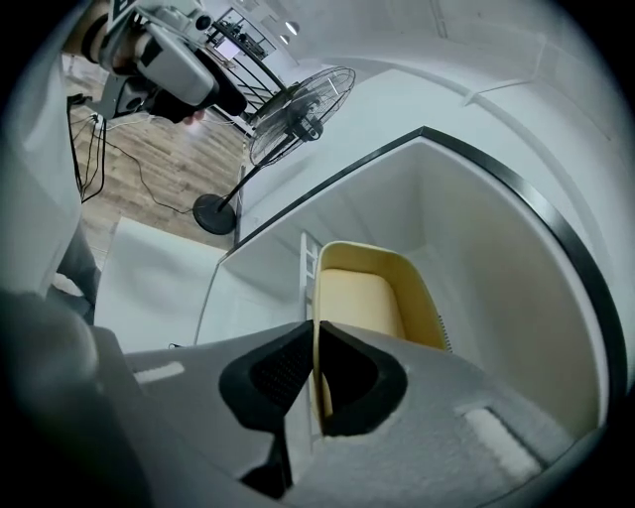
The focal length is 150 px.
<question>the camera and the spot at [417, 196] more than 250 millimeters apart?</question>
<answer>no</answer>
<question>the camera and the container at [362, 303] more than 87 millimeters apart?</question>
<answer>yes</answer>
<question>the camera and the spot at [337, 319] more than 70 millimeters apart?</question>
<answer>yes</answer>
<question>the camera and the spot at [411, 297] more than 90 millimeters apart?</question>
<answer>yes</answer>
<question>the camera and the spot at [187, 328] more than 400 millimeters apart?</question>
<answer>no</answer>
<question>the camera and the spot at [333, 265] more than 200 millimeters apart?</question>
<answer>no</answer>
